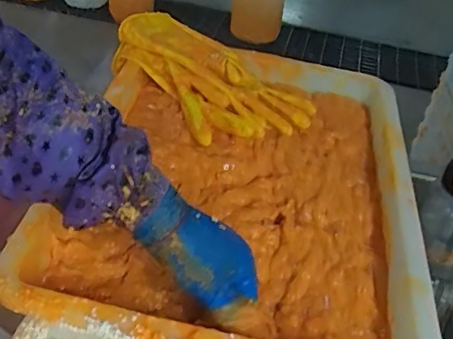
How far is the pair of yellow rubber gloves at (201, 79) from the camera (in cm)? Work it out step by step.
Edge pixels: (126, 17), (305, 129)
Real size ≈ 33.2 cm
Size in pixels = sqrt((305 - 126)^2 + (129 - 17)^2) = 211 px
Focal length ≈ 510 px
Distance from the camera = focal length * real size / size in pixels = 510 * 33.2 / 211 = 80.2 cm
